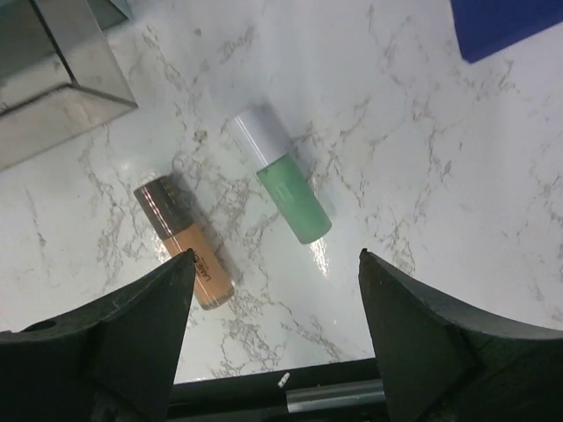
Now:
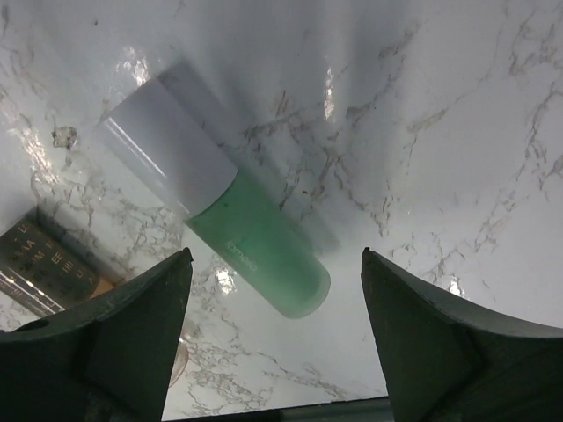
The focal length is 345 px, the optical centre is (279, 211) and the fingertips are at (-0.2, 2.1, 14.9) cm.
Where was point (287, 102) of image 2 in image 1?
[312, 126]
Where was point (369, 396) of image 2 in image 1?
[358, 358]
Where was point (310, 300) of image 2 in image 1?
[319, 229]
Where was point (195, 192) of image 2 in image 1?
[269, 154]
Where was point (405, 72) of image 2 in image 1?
[366, 116]
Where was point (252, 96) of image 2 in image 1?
[296, 122]
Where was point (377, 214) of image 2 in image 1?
[357, 192]
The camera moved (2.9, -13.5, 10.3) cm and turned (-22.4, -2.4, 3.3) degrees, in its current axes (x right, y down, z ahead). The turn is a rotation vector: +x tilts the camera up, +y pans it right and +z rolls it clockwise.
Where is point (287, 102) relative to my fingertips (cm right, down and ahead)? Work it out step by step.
In image 1: (312, 126)
Lens distortion: small
Without the rotation = (312, 126) rotated by (22.4, 2.4, -3.3) degrees = (325, -46)
Shift in y = -46 − 102 = -148 px
Pixels from centre = -46 − 211 = -257 px
Depth = (focal length × move down − pixels from centre × move ahead) / shift = (345 × (-13.5) − (-257) × 10.3) / (-148) = (-4657.5 − (-2647.1)) / (-148) = -2010.4 / (-148) = 13.6 cm
Right of the camera = (x − centre x) × depth / focal length = (287 − 279) × 13.6 / 345 = 0.3 cm
Down from the camera = (y − centre y) × depth / focal length = (102 − 211) × 13.6 / 345 = -4.3 cm
From the fingertips = (right, down, depth) − fingertips = (0.3, -4.3, 13.6) − (-0.2, 2.1, 14.9) = (0.5, -6.4, -1.3) cm
Would closing now pinch that exact spot? no
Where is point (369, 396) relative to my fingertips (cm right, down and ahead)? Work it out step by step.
In image 1: (358, 358)
Lens distortion: small
Without the rotation = (358, 358) rotated by (22.4, 2.4, -3.3) degrees = (371, 211)
Shift in y = 211 − 396 = -185 px
Pixels from centre = 211 − 211 = 0 px
Depth = (focal length × move down − pixels from centre × move ahead) / shift = (345 × (-13.5) − 0 × 10.3) / (-185) = (-4657.5 − 0) / (-185) = -4657.5 / (-185) = 25.2 cm
Right of the camera ≈ 6.6 cm
Down from the camera ≈ 13.7 cm
From the fingertips = (right, down, depth) − fingertips = (6.6, 13.7, 25.2) − (-0.2, 2.1, 14.9) = (6.8, 11.6, 10.3) cm
Would closing now pinch that exact spot? no
